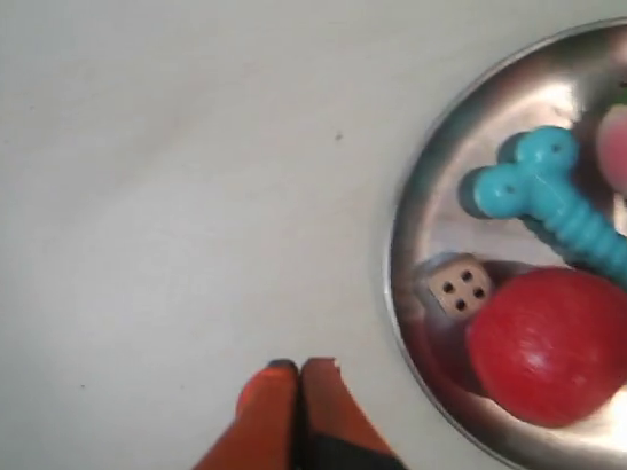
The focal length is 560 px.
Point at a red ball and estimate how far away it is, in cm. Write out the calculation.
Location: (562, 337)
Opposite edges: (495, 399), (616, 286)
Span in the image = √((616 - 495)² + (399 - 286)²) = 166 px
Physical span ≈ 7.9 cm
Depth = focal length × physical span / span in the image = 560 × 7.9 / 166 = 26.7 cm
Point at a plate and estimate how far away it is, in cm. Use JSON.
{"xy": [562, 83], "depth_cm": 31.6}
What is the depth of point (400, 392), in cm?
33.4
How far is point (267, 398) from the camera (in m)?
0.096
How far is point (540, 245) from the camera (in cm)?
32.2
